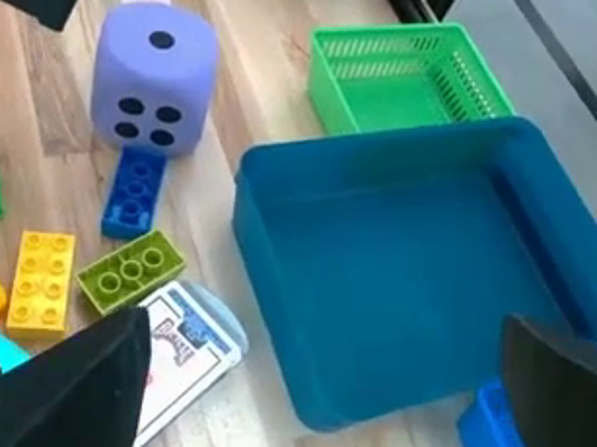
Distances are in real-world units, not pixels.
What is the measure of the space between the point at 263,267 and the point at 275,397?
0.275 feet

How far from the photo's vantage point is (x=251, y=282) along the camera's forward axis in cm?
43.7

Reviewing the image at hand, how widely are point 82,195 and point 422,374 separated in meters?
0.268

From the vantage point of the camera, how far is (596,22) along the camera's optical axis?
7.946ft

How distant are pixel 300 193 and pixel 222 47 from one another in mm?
161

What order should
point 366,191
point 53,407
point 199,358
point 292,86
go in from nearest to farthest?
1. point 53,407
2. point 199,358
3. point 366,191
4. point 292,86

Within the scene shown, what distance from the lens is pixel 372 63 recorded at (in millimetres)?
560

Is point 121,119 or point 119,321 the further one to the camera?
point 121,119

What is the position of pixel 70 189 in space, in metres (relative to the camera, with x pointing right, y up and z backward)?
(-0.159, 0.024, -0.435)

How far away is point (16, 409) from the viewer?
67mm

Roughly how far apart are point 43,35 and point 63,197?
0.154 meters

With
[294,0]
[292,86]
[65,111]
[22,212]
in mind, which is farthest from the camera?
[294,0]

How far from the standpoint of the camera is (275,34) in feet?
1.891

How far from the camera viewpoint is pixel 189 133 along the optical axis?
0.446 m

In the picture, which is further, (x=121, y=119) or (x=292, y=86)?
(x=292, y=86)

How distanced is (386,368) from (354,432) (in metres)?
0.052

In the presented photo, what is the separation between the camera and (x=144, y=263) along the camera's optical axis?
15.61 inches

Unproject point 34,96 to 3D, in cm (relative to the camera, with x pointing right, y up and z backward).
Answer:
(-19.9, 9.6, -46.5)

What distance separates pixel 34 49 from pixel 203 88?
0.545 ft

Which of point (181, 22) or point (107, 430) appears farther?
point (181, 22)

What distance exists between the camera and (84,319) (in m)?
0.389

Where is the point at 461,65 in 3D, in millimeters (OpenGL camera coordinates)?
(143, 139, -564)

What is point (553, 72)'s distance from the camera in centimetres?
218.5
